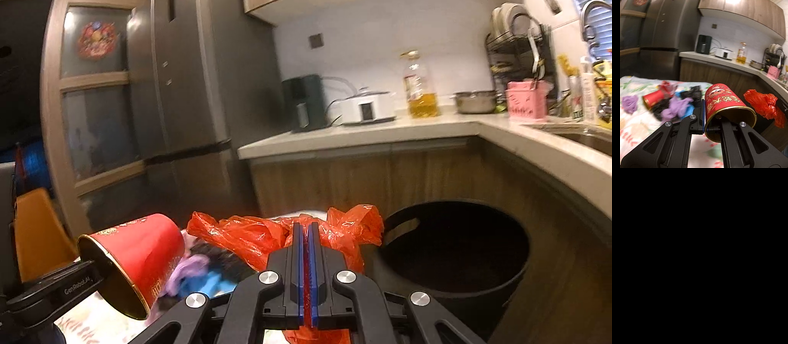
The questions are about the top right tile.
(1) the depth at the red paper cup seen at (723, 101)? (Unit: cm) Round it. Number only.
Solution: 8
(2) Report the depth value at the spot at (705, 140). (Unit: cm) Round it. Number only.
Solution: 20
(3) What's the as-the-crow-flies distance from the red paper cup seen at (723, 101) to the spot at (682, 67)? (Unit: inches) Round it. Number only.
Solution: 37
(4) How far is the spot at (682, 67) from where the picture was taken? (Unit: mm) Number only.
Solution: 942
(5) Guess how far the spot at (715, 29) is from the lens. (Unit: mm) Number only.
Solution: 1131
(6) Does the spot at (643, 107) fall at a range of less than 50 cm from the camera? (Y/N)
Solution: Y
